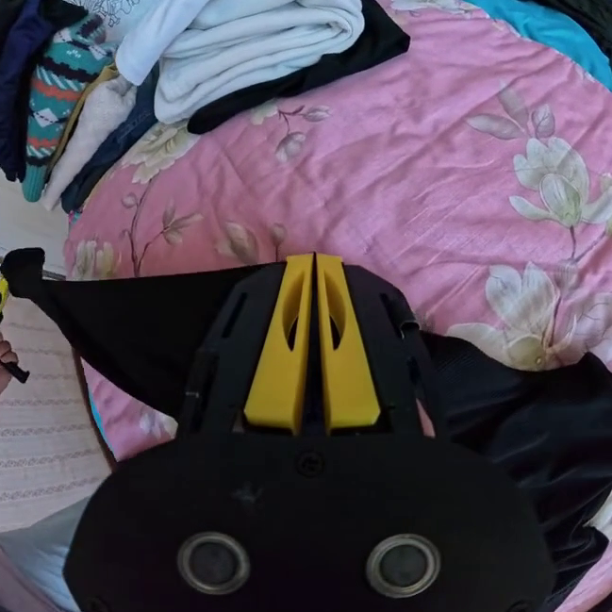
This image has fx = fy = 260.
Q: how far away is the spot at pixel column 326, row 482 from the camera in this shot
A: Estimated at 48 mm.
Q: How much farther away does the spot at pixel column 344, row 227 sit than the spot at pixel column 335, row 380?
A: That's about 152 mm.
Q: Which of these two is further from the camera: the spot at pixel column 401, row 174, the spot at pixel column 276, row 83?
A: The spot at pixel column 276, row 83 sits farther back.
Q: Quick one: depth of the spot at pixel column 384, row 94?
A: The spot at pixel column 384, row 94 sits about 217 mm away.
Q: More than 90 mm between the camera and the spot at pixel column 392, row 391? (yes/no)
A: no
